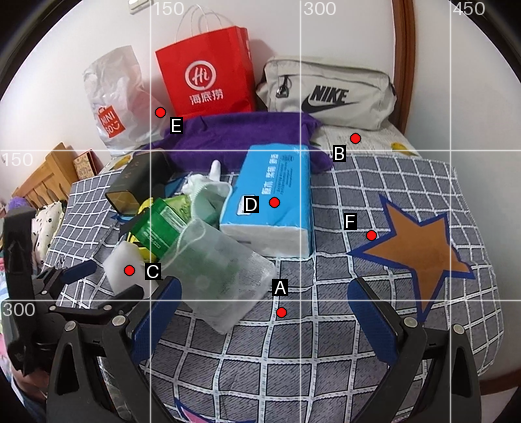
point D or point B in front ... point D
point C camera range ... 0.180 meters
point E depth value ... 0.466 meters
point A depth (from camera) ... 0.181 meters
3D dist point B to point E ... 0.528 meters
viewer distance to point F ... 0.226 meters
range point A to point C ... 0.169 meters
